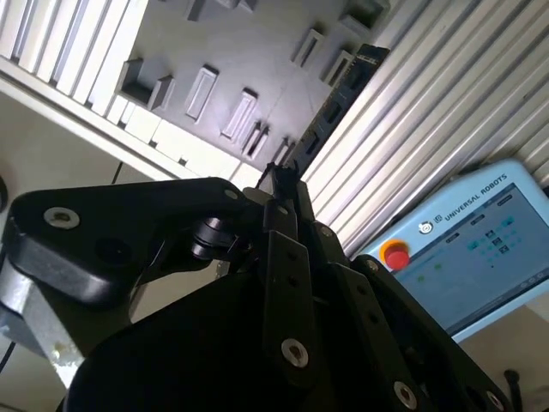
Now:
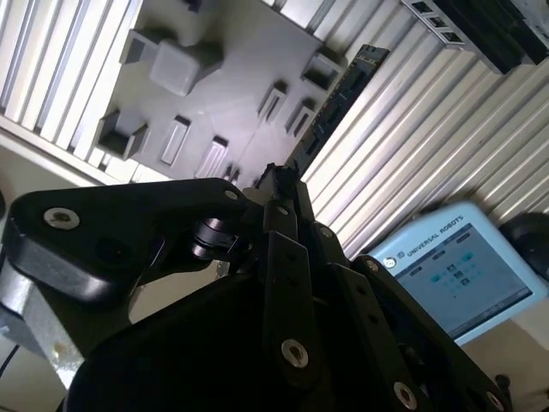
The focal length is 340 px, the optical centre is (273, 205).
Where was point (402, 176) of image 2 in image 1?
[441, 134]
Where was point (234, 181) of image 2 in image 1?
[263, 138]
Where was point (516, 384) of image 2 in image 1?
[526, 378]
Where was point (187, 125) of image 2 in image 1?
[216, 75]
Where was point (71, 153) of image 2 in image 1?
[89, 108]
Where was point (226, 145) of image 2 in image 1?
[256, 97]
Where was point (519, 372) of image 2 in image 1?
[528, 367]
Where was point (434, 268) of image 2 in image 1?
[472, 234]
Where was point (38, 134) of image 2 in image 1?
[54, 86]
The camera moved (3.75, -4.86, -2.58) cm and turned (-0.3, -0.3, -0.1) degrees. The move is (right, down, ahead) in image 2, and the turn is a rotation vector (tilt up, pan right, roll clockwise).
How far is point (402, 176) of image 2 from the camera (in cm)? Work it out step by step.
Same point in image 1: (441, 134)
Lens distortion: small
With the camera's turn undone = (441, 134) rotated by (0.3, 0.3, 0.1) degrees = (444, 132)
Disparity in y = 132 − 176 = -44 px
Pixels from centre = 132 − 205 = -73 px
Depth = (focal length × move down − pixels from centre × move ahead) ÷ disparity = (340 × (-4.86) − (-73) × (-2.58)) ÷ (-44) = (-1652.4 − 188.34) ÷ (-44) = -1840.74 ÷ (-44) = 41.8 cm
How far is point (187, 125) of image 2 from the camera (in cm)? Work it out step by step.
Same point in image 1: (216, 75)
Lens distortion: small
With the camera's turn undone = (216, 75) rotated by (0.3, 0.3, 0.1) degrees = (218, 73)
Disparity in y = 73 − 125 = -52 px
Pixels from centre = 73 − 205 = -132 px
Depth = (focal length × move down − pixels from centre × move ahead) ÷ disparity = (340 × (-4.86) − (-132) × (-2.58)) ÷ (-52) = (-1652.4 − 340.56) ÷ (-52) = -1992.96 ÷ (-52) = 38.3 cm
